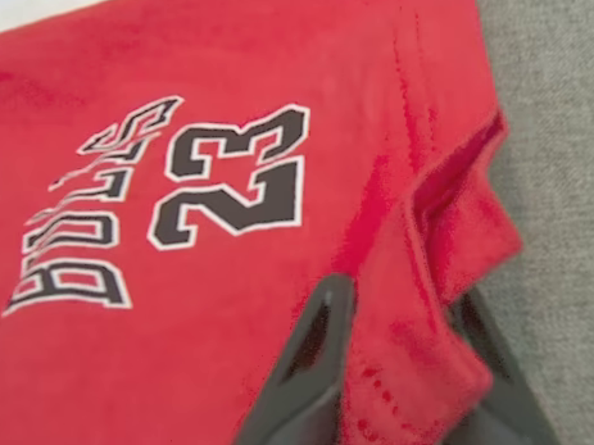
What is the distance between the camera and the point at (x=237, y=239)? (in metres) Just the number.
0.118
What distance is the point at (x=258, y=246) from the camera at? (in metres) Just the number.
0.116
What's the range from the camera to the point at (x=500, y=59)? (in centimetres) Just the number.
14.7
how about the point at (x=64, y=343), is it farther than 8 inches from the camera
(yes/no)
no
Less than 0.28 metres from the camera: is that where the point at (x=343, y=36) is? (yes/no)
yes
